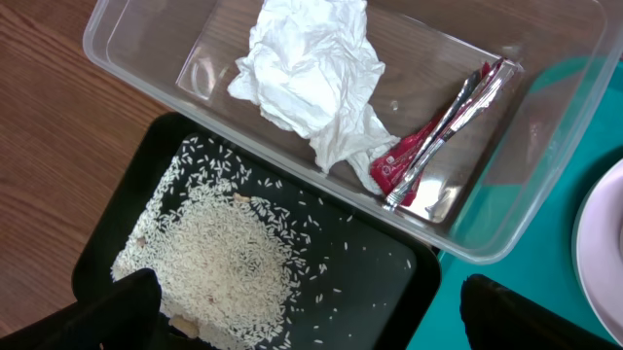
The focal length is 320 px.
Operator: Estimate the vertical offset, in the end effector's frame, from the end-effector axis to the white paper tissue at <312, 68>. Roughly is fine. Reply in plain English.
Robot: Go 36 mm up.
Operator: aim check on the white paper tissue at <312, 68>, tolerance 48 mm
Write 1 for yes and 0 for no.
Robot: 1
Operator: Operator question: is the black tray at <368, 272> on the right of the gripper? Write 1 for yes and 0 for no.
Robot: 1
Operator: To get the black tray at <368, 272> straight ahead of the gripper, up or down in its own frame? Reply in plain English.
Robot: You'd move down.
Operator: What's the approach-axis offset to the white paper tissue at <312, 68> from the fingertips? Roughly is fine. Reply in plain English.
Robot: Still 209 mm.
